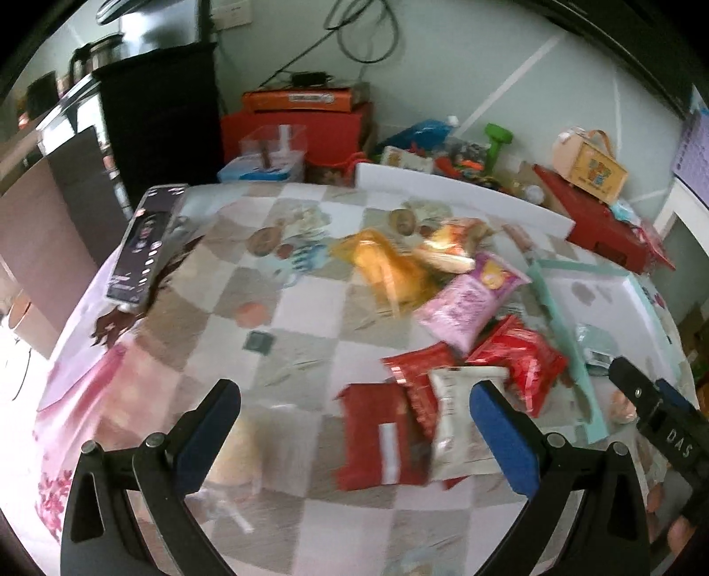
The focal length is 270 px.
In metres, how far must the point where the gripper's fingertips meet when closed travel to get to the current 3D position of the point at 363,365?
0.09

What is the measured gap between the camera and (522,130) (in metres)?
0.50

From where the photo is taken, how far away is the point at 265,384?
204 mm

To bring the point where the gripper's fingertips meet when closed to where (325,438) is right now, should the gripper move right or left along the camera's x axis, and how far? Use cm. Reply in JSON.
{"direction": "left", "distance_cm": 2.0}

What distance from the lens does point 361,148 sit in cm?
47.8

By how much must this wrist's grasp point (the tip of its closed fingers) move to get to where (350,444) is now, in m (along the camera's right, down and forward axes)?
(-0.002, 0.054, 0.028)

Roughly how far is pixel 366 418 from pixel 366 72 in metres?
0.70

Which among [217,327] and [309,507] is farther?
[217,327]

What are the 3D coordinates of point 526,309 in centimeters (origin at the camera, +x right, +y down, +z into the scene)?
(20.3, 0.5, 27.4)

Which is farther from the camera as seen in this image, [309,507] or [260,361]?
[260,361]

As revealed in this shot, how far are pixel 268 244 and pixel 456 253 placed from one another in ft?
0.67

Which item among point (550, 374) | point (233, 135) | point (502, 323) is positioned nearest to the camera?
point (550, 374)

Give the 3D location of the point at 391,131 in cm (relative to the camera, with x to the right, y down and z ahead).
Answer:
(9.6, -44.2, 59.1)

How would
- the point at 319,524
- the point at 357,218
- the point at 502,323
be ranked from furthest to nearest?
the point at 357,218 → the point at 502,323 → the point at 319,524

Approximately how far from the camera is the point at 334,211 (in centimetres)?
34.0

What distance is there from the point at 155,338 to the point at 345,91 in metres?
0.50

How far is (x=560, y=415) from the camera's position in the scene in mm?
193

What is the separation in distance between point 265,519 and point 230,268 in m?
0.24

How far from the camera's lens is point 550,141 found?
48.6 cm

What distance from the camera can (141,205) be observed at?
0.859 feet

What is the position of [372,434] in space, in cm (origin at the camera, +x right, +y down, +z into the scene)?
(1.2, 8.4, 16.3)

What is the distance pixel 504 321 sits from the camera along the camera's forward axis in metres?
0.23

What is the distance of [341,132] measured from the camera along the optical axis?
444 mm

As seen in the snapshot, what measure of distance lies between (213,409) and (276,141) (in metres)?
0.44

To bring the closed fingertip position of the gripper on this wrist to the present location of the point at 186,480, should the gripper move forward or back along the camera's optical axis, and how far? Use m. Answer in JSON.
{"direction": "back", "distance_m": 0.075}

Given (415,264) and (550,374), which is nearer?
(550,374)

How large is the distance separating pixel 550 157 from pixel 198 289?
842 mm
